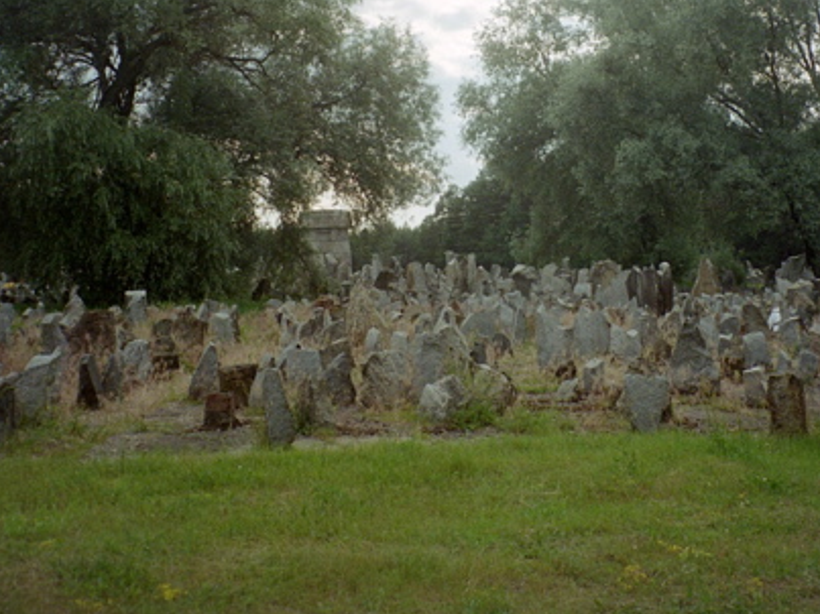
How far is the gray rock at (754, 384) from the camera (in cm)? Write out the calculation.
Edges: (756, 366), (756, 408)
Actual span: about 36.6 cm
Span in pixels = 408 - 366 = 42 px
Focal length: about 890 px
Depth = focal length * actual span / span in pixels = 890 * 36.6 / 42 = 775.6 cm
